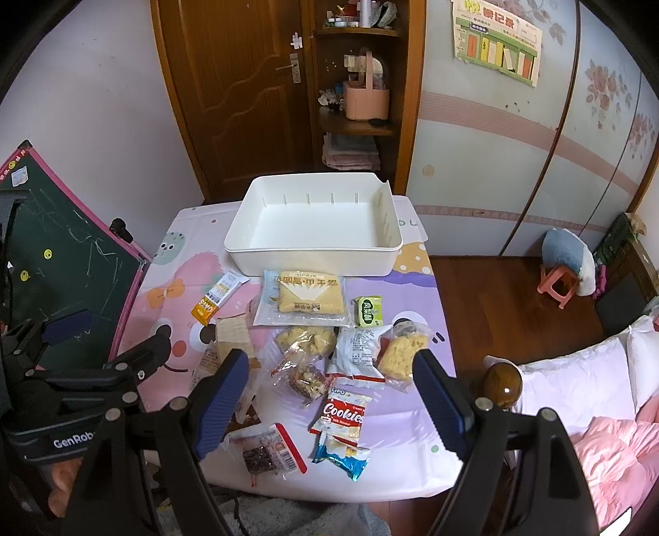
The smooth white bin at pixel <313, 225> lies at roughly 56.3 cm from the camera.
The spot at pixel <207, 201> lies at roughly 168.1 cm from the camera.
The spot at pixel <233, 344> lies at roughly 35.7 cm from the camera.
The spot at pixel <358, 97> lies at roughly 79.0 cm from the camera.
